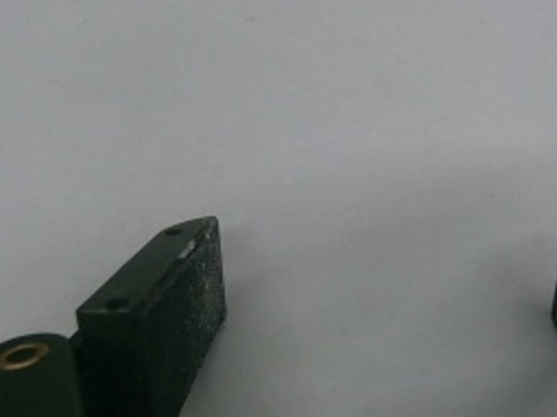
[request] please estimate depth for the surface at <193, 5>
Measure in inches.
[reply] The picture puts the surface at <193, 5> at a depth of 7.1 inches.
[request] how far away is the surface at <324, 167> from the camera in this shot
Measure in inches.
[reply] Relative to the camera, the surface at <324, 167> sits at a depth of 5.8 inches.
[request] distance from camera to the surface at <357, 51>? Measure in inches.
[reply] The surface at <357, 51> has a depth from the camera of 6.5 inches.
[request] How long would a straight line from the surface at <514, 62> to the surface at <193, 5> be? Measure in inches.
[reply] Taking depth into account, the surface at <514, 62> and the surface at <193, 5> are 4.6 inches apart.
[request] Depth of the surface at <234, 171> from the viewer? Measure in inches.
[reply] The camera is separated from the surface at <234, 171> by 5.9 inches.
